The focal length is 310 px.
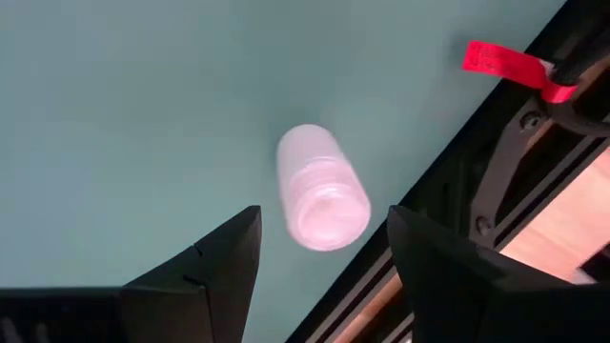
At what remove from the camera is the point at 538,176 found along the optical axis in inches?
5.87

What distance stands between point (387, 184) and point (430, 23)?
0.262 feet

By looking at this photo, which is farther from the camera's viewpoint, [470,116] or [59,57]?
[470,116]

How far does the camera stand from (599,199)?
0.173 metres

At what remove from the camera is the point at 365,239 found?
0.604 feet

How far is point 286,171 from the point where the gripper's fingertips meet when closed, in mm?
28

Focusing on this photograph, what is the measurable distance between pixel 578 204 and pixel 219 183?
0.197m

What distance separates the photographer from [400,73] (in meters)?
0.142

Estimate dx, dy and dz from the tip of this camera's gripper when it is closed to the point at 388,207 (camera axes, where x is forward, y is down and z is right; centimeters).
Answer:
(6.6, 0.2, 3.8)

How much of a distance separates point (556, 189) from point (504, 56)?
0.242 ft

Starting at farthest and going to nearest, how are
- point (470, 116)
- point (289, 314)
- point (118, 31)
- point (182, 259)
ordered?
1. point (289, 314)
2. point (470, 116)
3. point (118, 31)
4. point (182, 259)

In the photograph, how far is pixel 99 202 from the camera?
158mm

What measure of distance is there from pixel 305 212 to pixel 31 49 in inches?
5.01

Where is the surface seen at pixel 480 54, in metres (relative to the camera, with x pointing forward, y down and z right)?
(0.132, -0.050, 0.077)

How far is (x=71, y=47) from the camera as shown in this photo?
12.4 centimetres

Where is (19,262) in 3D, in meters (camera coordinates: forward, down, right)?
(0.172, 0.051, -0.157)

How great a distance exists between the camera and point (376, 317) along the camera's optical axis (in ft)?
0.661

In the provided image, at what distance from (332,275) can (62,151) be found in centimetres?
15.9

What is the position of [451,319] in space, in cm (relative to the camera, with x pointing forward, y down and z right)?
(7.3, 3.5, 3.5)

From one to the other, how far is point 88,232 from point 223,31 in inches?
5.06

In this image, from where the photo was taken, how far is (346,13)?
128 mm

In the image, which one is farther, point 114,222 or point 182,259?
point 114,222

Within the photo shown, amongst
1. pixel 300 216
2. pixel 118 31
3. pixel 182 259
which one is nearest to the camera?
pixel 182 259

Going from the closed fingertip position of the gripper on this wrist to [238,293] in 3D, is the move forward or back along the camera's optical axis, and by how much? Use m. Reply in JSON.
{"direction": "back", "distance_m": 0.032}

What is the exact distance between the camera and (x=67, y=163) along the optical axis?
0.147 metres

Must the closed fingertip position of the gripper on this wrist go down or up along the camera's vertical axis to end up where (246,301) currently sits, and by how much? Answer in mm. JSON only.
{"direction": "down", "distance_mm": 18}

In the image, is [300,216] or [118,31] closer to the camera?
[300,216]
